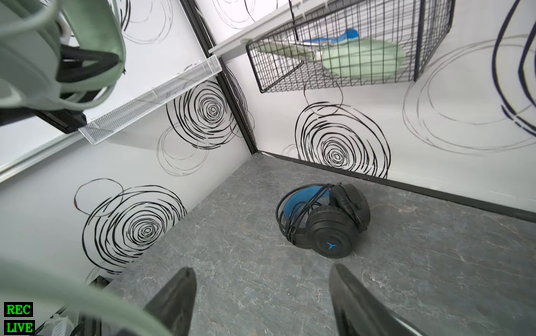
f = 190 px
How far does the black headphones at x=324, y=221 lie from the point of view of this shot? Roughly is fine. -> 0.35 m
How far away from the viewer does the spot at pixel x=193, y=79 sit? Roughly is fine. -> 0.65 m
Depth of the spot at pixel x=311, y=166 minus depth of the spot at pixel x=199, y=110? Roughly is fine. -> -0.10 m
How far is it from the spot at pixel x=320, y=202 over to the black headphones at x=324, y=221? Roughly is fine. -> 0.13 m
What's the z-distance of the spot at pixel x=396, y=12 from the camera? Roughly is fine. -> 0.30 m
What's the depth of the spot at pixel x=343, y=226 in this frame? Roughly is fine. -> 0.34 m
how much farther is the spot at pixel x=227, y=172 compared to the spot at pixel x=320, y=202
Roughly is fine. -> 0.40 m
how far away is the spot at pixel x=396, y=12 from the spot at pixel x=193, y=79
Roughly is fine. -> 0.58 m
